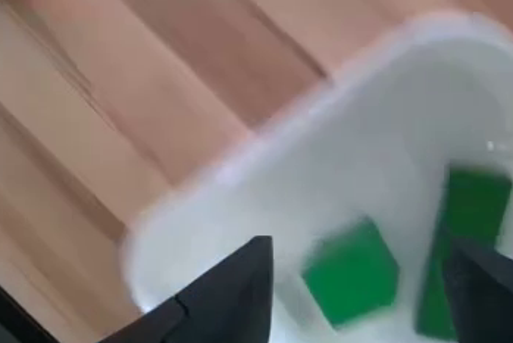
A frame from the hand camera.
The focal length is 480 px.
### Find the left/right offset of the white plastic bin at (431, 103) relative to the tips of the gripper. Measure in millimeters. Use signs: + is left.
-37

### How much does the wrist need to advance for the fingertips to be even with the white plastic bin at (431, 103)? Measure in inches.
4.1

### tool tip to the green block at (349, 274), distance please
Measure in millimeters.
96

